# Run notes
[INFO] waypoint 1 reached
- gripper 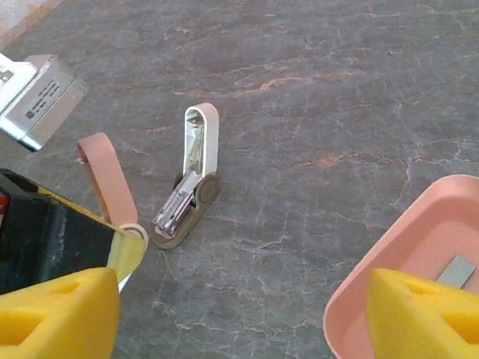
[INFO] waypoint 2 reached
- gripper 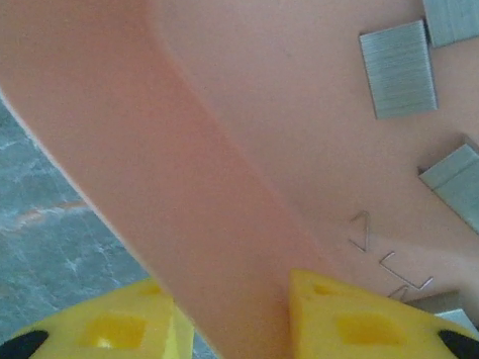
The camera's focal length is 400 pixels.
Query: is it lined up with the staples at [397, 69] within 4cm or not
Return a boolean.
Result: false
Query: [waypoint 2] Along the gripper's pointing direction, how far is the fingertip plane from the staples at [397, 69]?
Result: 1.2cm in the pointing direction.
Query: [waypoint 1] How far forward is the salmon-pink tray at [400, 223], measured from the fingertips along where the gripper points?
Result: 11.2cm from the fingertips.
